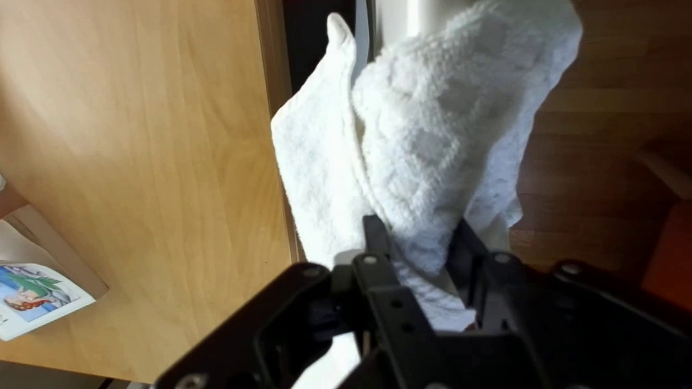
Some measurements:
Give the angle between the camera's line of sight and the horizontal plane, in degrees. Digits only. 59
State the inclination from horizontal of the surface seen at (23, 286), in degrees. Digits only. 14
